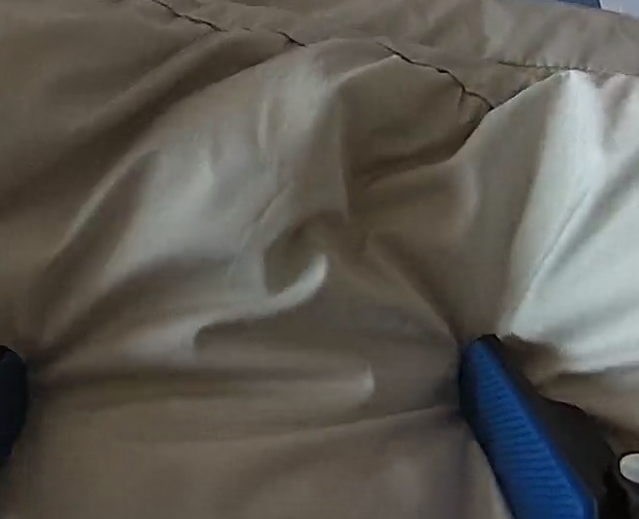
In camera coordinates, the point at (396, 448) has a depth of 0.108m.
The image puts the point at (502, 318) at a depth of 0.119m.
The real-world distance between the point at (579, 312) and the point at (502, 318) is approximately 0.017m.
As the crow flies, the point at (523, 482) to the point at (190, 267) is 0.068m.
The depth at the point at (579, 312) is 0.109m.
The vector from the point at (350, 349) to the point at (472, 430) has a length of 0.029m.
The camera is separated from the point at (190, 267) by 0.105m.
